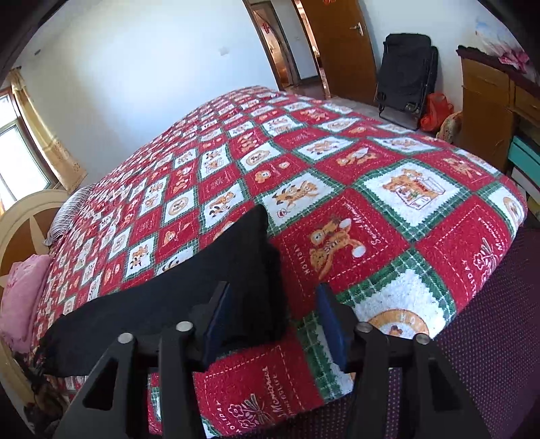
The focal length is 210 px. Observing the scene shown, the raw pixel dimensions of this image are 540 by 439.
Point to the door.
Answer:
(338,44)

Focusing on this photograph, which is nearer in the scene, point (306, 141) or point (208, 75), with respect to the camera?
point (306, 141)

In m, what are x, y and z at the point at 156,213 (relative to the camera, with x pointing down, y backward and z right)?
(-0.042, -0.422, -0.264)

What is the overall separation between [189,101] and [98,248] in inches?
82.47

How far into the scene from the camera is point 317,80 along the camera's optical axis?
3.374 metres

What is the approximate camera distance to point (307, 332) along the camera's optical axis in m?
0.120

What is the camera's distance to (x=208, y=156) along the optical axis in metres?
0.521

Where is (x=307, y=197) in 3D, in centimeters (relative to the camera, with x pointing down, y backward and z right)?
(-3.9, -23.1, 4.1)

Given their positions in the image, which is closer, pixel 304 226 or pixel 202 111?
pixel 304 226

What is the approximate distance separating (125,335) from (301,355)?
0.098 meters

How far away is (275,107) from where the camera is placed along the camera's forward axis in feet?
2.033

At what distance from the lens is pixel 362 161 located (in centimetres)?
22.7

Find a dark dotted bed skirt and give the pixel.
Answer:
[473, 338]

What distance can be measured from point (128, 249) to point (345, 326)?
450 mm

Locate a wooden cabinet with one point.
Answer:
[486,108]

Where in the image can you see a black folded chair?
(405, 74)

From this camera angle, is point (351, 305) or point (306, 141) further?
point (306, 141)

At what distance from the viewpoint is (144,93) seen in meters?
1.575

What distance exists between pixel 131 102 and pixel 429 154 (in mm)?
2615

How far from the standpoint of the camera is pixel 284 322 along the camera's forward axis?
13.2cm

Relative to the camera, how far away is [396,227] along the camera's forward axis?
0.455ft
